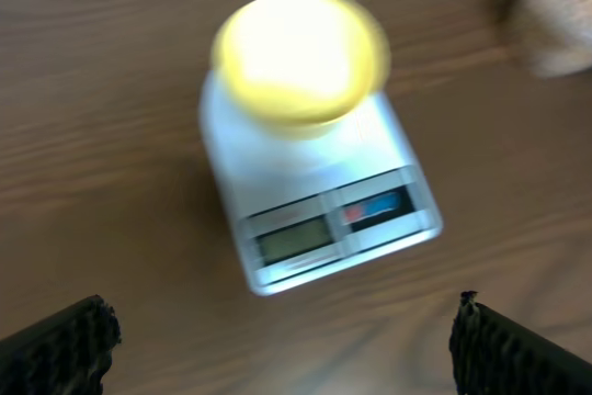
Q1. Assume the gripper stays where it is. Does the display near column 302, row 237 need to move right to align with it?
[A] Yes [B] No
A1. B

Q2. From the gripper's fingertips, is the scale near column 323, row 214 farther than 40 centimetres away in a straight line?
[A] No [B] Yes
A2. A

